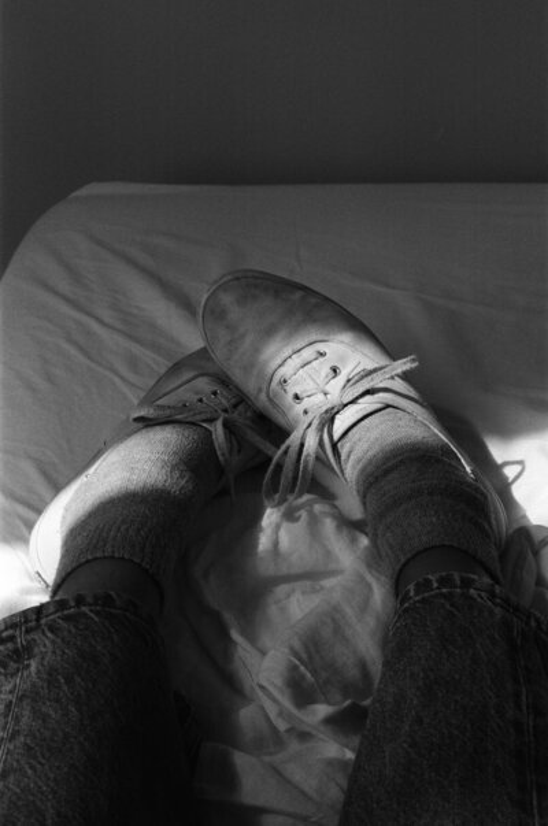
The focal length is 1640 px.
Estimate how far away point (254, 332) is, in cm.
106.6
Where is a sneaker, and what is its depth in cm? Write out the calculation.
Location: (310, 374)
Opposite edges: (208, 289), (502, 536)
Size in the image = √((502 − 208)² + (536 − 289)²) = 384 px
True size ≈ 24.4 cm
Depth = focal length × true size / size in the image = 1640 × 24.4 / 384 = 104.2 cm
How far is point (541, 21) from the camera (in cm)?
130.3
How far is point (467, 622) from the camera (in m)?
0.776
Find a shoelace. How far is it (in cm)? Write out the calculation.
Location: (321, 419)
Opposite edges: (263, 485), (417, 365)
Size in the image = √((417 − 263)² + (485 − 365)²) = 195 px
True size ≈ 11.6 cm
Depth = focal length × true size / size in the image = 1640 × 11.6 / 195 = 97.6 cm
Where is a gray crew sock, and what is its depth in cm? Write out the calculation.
Location: (415, 493)
Opposite edges: (356, 425), (499, 581)
Size in the image = √((499 − 356)² + (581 − 425)²) = 212 px
True size ≈ 11.5 cm
Depth = focal length × true size / size in the image = 1640 × 11.5 / 212 = 89.0 cm
